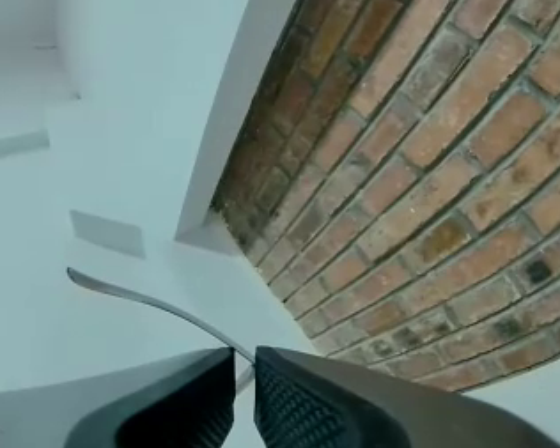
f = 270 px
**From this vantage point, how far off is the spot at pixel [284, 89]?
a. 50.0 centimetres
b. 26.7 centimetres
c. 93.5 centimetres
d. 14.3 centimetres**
a.

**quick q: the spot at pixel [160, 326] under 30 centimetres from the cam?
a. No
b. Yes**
a.

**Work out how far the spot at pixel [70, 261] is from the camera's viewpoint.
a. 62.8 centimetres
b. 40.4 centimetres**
a.

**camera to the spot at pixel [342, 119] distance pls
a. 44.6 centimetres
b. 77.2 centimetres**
a.

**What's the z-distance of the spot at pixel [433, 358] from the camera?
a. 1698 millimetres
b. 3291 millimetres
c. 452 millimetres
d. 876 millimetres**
c.

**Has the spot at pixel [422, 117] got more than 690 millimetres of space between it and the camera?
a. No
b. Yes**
a.

